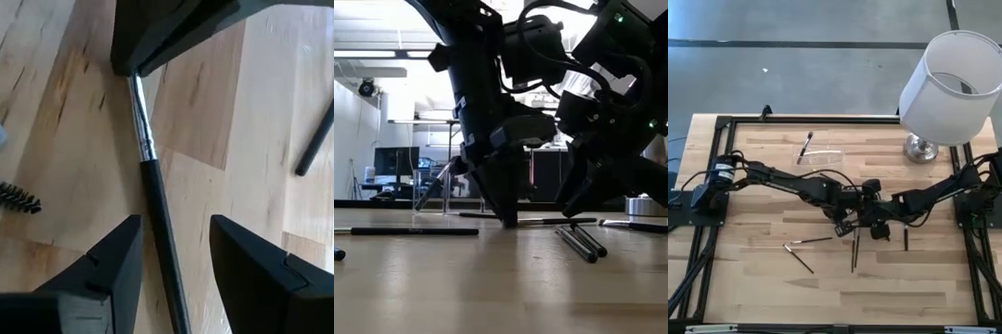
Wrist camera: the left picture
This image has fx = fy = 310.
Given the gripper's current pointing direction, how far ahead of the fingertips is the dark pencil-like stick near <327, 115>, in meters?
0.103m
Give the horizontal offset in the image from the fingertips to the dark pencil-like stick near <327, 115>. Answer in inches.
right 4.0in
